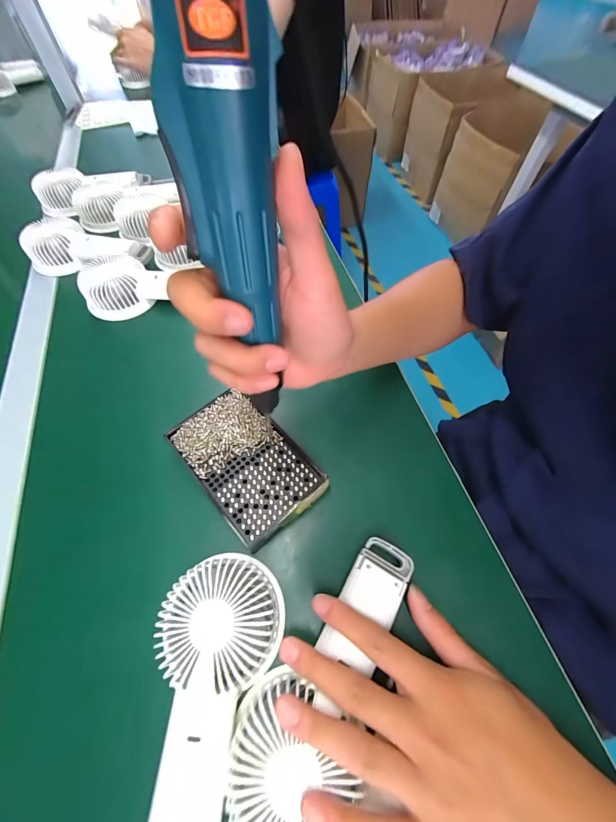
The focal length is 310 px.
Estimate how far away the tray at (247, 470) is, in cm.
28.7
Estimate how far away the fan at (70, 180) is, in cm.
50.8
